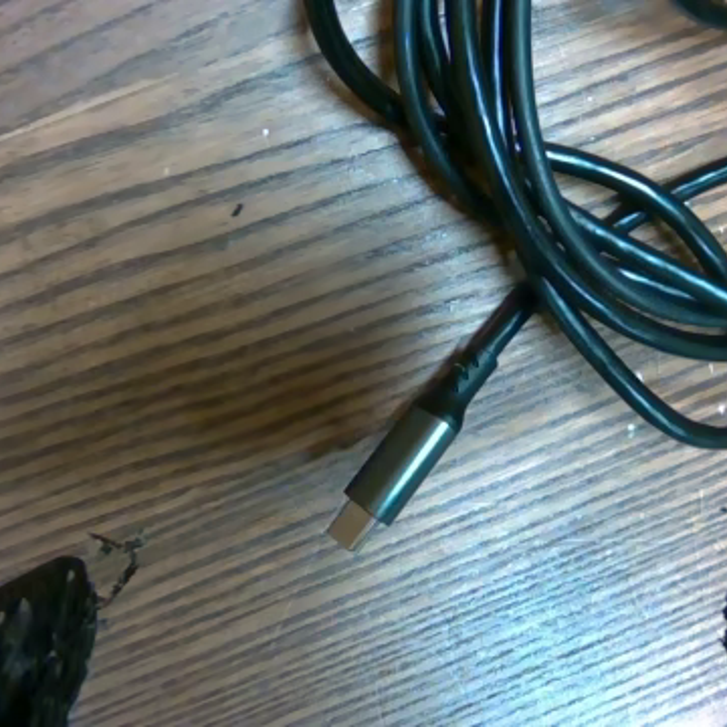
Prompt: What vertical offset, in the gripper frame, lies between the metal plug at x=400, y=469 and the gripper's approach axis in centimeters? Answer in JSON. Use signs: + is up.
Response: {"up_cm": 0.6}

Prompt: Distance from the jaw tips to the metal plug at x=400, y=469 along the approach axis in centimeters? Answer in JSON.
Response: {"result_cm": 2.4}

